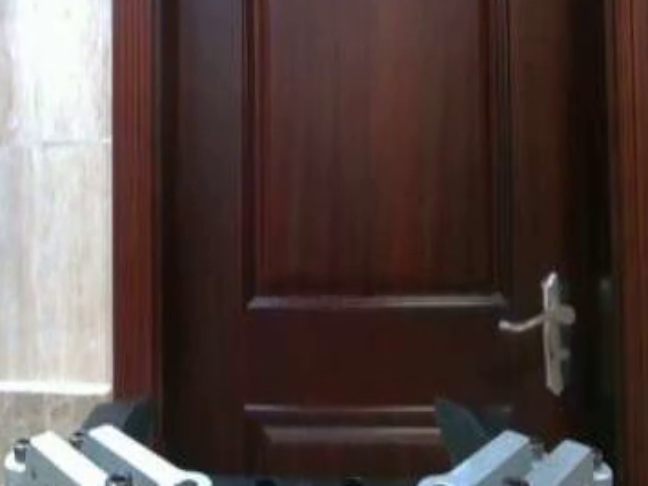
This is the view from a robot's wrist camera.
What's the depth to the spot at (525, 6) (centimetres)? It's 100.5 centimetres away.
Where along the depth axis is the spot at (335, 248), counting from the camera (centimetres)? Maybe 100.8 centimetres.
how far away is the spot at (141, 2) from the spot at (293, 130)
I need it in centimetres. It comes to 29.4 centimetres.
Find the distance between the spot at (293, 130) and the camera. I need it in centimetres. Roughly 100.6 centimetres.
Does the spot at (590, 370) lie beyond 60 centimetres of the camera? Yes
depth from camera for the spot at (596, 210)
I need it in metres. 0.965 metres.
